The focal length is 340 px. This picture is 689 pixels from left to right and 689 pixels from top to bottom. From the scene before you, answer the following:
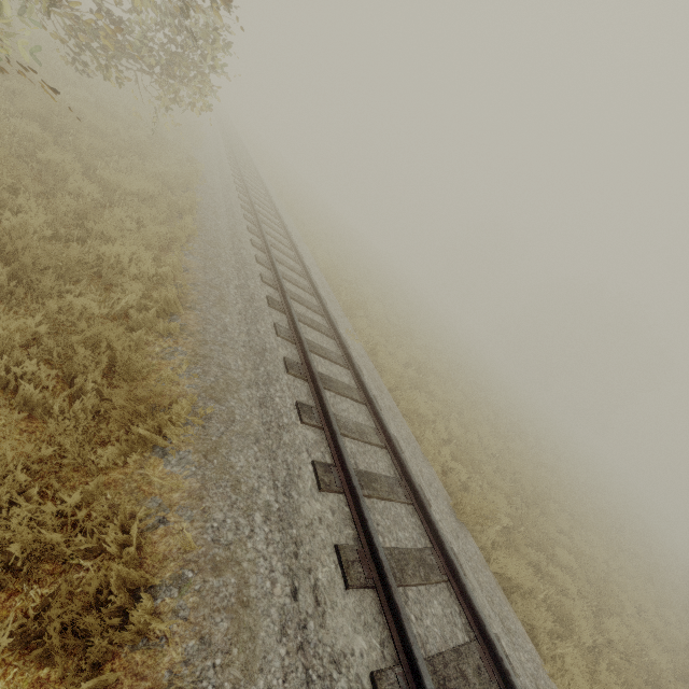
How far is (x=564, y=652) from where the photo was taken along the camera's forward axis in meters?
5.90

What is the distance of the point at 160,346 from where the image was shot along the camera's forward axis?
4.99 m

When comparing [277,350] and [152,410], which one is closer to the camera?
[152,410]

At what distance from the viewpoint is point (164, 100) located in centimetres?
815

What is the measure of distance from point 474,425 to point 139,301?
1124cm

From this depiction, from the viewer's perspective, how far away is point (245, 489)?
376cm

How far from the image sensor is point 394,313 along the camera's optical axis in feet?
62.9

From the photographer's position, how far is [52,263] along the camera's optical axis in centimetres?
442

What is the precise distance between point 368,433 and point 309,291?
5285 millimetres

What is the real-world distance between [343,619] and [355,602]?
25 cm

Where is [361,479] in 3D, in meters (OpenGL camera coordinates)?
(0.24, -1.95, -4.97)

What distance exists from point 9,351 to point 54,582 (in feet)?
7.16

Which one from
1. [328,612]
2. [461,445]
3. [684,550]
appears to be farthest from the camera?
[684,550]

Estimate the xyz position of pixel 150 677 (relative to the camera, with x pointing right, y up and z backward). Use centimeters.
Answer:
(-133, -228, -235)

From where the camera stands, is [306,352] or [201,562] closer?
[201,562]

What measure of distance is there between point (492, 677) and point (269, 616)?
9.39 feet

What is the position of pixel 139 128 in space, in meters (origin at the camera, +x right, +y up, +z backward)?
(-6.37, 6.71, -10.70)

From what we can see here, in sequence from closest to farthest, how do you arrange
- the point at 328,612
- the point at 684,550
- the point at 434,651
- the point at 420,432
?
the point at 328,612, the point at 434,651, the point at 420,432, the point at 684,550

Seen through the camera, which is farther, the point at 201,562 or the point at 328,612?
the point at 328,612

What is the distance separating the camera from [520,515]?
9.30 m

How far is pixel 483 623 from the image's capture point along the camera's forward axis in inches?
166

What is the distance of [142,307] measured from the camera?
5.43 meters
